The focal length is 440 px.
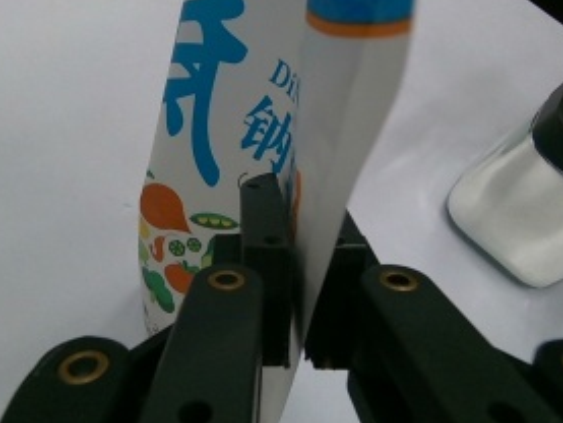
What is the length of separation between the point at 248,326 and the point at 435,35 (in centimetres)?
39.6

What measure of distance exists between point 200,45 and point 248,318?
0.064 meters

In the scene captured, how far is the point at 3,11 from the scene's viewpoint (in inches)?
9.03

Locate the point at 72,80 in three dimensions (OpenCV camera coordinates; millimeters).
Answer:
(-110, -69, 221)

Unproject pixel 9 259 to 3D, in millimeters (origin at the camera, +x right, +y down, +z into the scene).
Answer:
(-105, 19, 160)

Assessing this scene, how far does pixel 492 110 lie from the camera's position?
14.01 inches

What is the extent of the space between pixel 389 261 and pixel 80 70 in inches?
7.56

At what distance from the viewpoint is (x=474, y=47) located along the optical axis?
40.4cm

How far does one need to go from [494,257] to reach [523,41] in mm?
299

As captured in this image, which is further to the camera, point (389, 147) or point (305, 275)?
point (389, 147)

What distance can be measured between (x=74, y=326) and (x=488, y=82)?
14.34 inches

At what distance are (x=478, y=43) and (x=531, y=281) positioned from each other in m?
0.254

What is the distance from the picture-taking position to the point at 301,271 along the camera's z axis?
8.1cm

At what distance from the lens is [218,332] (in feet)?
0.200

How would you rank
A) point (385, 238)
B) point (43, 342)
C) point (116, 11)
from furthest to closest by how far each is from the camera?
point (116, 11) → point (385, 238) → point (43, 342)

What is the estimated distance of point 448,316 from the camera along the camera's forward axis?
0.217 ft

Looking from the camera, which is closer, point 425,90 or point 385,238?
point 385,238

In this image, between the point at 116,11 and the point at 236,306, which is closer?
the point at 236,306

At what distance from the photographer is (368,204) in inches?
9.82

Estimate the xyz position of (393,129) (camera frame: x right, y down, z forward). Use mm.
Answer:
(72, -54, 296)

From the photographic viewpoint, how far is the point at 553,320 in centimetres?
25.2

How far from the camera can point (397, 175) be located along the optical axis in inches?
10.67

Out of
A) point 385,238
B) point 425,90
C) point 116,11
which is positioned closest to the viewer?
point 385,238
